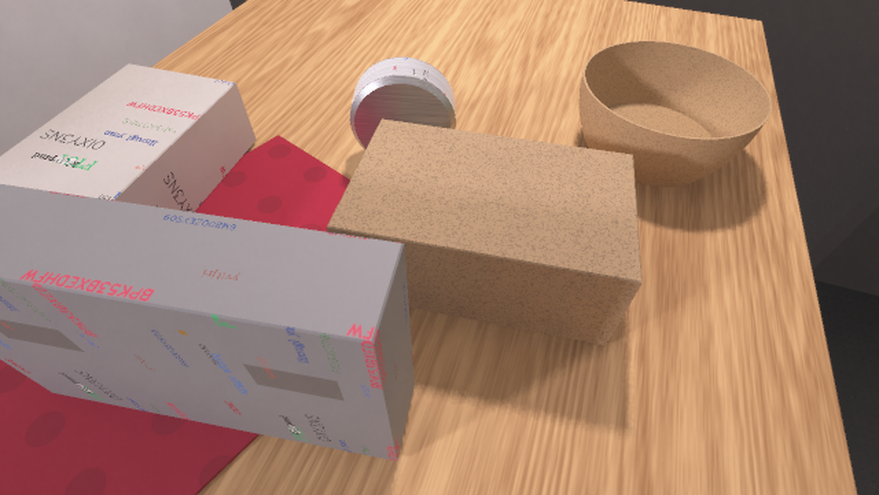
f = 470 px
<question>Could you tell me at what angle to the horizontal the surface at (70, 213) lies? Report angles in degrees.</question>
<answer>Approximately 0 deg.</answer>
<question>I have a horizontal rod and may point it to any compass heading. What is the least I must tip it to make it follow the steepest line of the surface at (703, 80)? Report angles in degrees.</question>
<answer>Approximately 79 deg.</answer>
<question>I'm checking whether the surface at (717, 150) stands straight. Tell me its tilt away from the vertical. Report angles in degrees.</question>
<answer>Approximately 6 deg.</answer>
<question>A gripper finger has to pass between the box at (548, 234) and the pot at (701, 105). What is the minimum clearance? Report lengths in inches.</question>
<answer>Approximately 1.9 inches.</answer>
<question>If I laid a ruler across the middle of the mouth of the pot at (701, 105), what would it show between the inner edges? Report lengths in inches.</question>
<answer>Approximately 5.6 inches.</answer>
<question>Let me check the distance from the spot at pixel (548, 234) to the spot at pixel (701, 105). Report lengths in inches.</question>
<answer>Approximately 11.1 inches.</answer>
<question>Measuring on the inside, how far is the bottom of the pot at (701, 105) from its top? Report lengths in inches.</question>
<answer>Approximately 2.2 inches.</answer>
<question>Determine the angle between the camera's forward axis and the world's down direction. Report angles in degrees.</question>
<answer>Approximately 40 deg.</answer>
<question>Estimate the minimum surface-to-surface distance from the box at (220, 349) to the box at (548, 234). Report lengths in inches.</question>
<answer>Approximately 2.0 inches.</answer>
